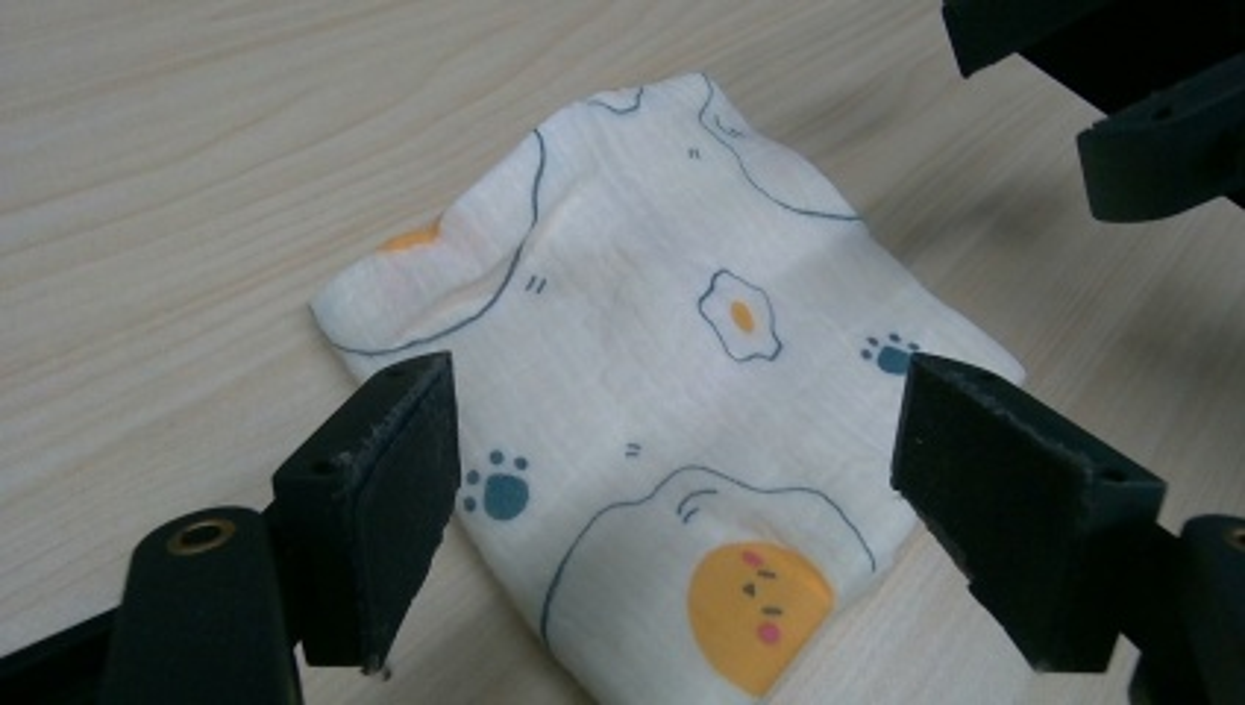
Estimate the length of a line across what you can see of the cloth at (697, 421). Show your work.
Actual size ≈ 13.9 cm
Endpoints: (467, 191), (864, 588)
Size in pixels = sqrt((864 - 467)^2 + (588 - 191)^2) = 561 px
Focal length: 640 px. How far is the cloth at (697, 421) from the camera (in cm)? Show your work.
Depth = focal length * actual size / size in pixels = 640 * 13.9 / 561 = 15.9 cm
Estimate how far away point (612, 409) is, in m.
0.159
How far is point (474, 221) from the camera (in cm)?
16.4
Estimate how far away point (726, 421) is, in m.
0.162
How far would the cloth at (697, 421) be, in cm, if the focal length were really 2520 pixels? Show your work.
Depth = focal length * actual size / size in pixels = 2520 * 13.9 / 561 = 62.4 cm
